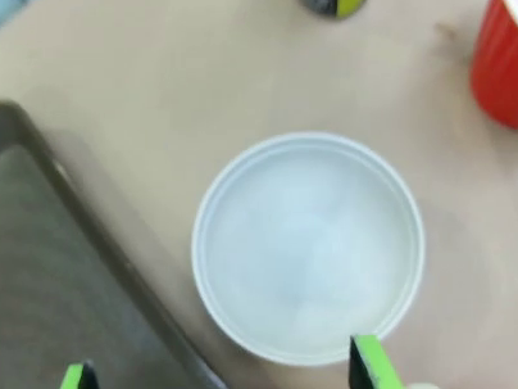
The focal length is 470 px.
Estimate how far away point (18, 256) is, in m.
0.286
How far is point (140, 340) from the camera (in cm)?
26.0
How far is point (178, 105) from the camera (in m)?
0.294
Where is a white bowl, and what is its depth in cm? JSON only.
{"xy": [310, 250], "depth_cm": 25.9}
